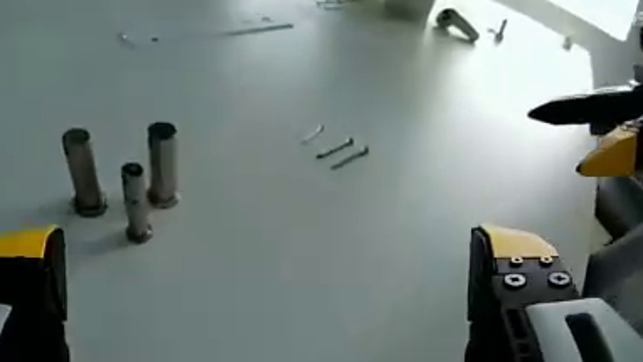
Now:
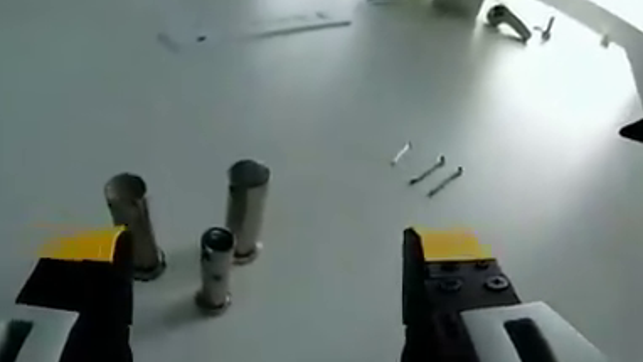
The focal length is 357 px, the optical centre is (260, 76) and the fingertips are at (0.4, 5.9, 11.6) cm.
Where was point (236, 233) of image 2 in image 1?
[156, 180]
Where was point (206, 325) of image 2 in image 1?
[131, 251]
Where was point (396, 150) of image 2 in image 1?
[309, 131]
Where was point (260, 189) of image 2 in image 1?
[170, 142]
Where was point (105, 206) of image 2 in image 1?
[63, 155]
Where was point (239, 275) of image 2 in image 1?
[159, 216]
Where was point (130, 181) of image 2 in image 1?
[78, 133]
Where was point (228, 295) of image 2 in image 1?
[148, 229]
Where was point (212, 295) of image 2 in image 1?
[137, 228]
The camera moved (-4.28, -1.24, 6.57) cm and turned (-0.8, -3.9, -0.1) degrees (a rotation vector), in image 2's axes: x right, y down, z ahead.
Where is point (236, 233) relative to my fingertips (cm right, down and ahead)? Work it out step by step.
Match in image 1: (156, 180)
Lens distortion: small
Without the rotation = (156, 180) rotated by (0.8, 3.9, 0.1) degrees = (182, 173)
Parallax in y = 173 − 233 = -60 px
Pixels from centre = 173 − 76 = 97 px
Depth = (focal length × move down − pixels from centre × move ahead) ÷ parallax = (357 × (-1.24) − 97 × 6.57) ÷ (-60) = (-442.68 − 637.29) ÷ (-60) = -1079.97 ÷ (-60) = 18.0 cm
Right of the camera ≈ -1.3 cm
Down from the camera ≈ 8.5 cm
From the fingertips = (right, down, depth) − fingertips = (-1.3, 8.5, 18.0) − (0.4, 5.9, 11.6) = (-1.7, 2.6, 6.4) cm
Between the fingers? no
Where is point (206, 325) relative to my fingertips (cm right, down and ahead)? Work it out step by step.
Match in image 1: (131, 251)
Lens distortion: too large to triangulate
Estimated depth ≈ 14.6 cm
Right of the camera ≈ -2.8 cm
Down from the camera ≈ 12.5 cm
From the fingertips = (right, down, depth) − fingertips = (-2.8, 12.5, 14.6) − (0.4, 5.9, 11.6) = (-3.2, 6.6, 3.0) cm
Between the fingers? no
